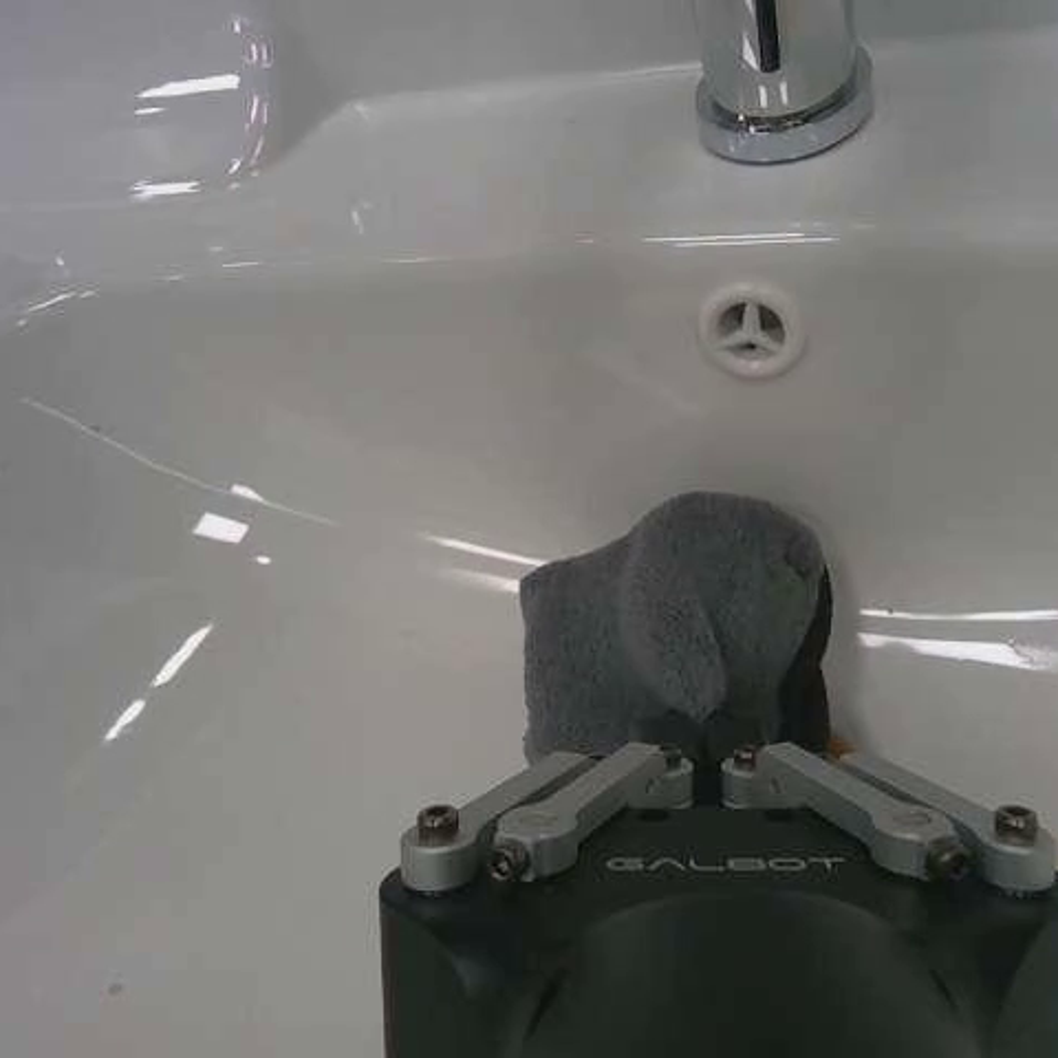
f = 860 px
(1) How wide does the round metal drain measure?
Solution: 2.8 cm
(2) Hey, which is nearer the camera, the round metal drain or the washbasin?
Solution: The round metal drain
